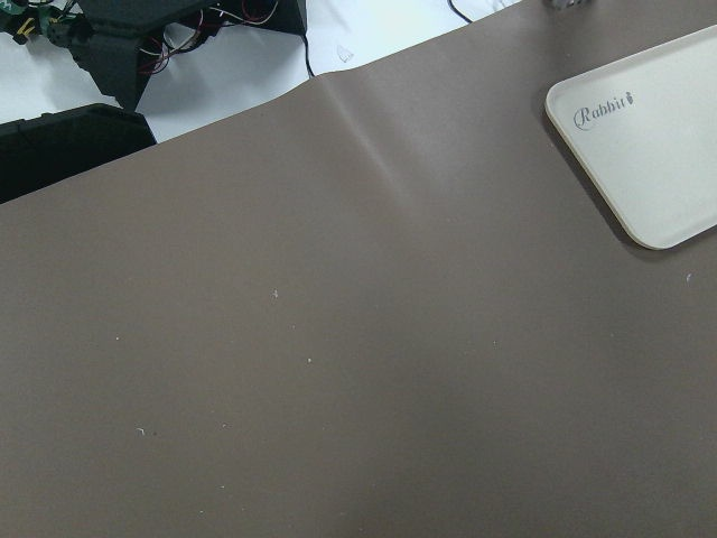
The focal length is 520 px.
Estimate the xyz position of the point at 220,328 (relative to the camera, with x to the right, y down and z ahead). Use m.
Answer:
(-0.128, 0.053, 0.481)

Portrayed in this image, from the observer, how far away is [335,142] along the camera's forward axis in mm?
558

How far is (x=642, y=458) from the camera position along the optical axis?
47.2 centimetres

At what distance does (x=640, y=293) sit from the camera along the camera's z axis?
0.527m

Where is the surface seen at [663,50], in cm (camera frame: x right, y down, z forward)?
(37.2, -27.0, 63.3)

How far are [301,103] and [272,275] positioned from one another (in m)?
0.200

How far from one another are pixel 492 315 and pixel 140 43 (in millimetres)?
472

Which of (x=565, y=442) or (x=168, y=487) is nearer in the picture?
(x=168, y=487)

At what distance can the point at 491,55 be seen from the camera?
0.614m

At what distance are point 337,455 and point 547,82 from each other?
47.5cm

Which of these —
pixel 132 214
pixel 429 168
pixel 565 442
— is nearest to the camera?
pixel 565 442

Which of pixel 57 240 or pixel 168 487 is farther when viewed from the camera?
pixel 57 240

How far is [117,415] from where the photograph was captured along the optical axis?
44.9 cm

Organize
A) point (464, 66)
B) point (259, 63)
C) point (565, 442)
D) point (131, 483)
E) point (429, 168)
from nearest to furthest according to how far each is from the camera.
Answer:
point (131, 483) < point (565, 442) < point (429, 168) < point (464, 66) < point (259, 63)

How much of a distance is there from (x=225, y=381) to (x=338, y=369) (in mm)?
102

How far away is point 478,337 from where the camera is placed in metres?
0.498

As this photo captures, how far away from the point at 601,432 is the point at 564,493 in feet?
0.220

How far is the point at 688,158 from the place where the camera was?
0.586 metres

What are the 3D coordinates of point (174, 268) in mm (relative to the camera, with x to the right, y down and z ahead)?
(-176, -3, 497)

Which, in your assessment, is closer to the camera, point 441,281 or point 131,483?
point 131,483

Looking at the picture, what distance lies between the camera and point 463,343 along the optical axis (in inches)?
19.50

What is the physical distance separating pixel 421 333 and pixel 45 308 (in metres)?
0.347

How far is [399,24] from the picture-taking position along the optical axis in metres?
0.754
